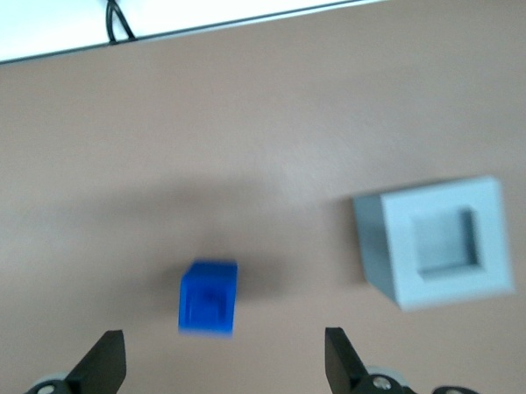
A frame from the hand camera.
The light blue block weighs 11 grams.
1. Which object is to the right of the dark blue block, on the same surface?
A light blue block with a square hollow
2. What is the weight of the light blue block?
The light blue block weighs 11 grams.
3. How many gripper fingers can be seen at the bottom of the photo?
There are two gripper fingers.
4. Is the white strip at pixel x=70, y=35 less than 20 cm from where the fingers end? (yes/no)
No.
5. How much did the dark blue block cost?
The photo doesn't show what the dark blue block cost, so I can't tell.
